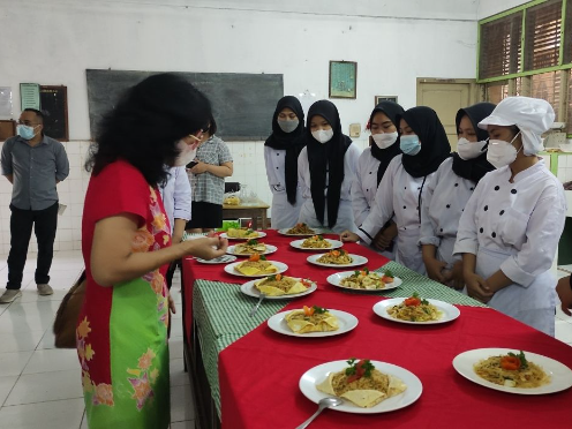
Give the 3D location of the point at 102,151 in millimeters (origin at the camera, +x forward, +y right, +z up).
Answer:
(1579, -543, 186)

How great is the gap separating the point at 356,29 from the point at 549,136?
294cm

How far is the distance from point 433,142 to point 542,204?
0.94 m

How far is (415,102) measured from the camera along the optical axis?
7.48m

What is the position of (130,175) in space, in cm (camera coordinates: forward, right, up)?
(153, -44, 11)

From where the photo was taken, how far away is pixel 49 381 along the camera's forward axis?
3.30 m

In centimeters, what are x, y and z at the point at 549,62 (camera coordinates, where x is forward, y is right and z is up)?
(613, 314, 181)

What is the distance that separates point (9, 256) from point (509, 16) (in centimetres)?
657

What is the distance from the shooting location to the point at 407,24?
24.1ft

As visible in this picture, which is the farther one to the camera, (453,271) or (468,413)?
(453,271)

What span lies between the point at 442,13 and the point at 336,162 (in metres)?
4.85

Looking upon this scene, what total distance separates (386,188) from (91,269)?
6.49 feet

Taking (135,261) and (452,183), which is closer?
(135,261)

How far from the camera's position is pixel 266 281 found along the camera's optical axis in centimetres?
201

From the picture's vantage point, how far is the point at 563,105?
597 centimetres

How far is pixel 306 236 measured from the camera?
322 centimetres

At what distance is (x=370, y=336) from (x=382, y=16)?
658 cm

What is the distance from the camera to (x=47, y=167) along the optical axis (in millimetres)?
5040

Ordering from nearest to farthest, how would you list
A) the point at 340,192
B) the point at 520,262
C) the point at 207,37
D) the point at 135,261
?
1. the point at 135,261
2. the point at 520,262
3. the point at 340,192
4. the point at 207,37

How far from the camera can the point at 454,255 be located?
94.7 inches

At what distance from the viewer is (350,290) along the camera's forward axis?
1997mm

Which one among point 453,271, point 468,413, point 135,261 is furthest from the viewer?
point 453,271
